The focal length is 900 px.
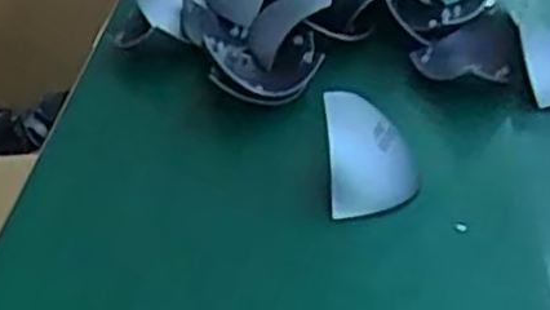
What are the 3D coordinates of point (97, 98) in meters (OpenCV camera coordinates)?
(-0.106, -0.033, 0.527)

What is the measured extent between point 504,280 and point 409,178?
2.82 inches

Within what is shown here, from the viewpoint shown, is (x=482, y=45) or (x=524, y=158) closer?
(x=524, y=158)

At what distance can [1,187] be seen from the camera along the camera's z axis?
25.87 inches

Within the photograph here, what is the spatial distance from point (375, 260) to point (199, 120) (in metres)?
0.161

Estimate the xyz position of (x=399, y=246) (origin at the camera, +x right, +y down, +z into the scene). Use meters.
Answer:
(0.054, 0.039, 0.393)

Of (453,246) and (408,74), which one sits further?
(408,74)

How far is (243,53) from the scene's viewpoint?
0.517 m

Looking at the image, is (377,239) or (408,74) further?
(408,74)

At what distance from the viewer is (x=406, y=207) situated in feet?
1.348

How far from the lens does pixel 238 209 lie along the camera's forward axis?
44.6 centimetres

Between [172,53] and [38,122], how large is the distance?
1.769 feet

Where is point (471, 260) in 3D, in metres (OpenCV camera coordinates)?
(0.082, 0.044, 0.381)

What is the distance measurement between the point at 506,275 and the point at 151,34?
0.264 m

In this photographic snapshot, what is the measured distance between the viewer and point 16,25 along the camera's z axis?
1034 mm

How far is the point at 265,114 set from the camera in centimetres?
49.0

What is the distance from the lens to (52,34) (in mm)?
1019

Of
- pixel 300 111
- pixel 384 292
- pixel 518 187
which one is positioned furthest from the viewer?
pixel 300 111

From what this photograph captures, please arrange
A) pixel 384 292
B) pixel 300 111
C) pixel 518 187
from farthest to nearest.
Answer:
pixel 300 111 > pixel 518 187 > pixel 384 292

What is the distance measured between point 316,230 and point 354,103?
0.209 feet

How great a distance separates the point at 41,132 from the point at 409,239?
2.315 feet

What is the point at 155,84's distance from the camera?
527 mm

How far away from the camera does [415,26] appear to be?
50.7 centimetres
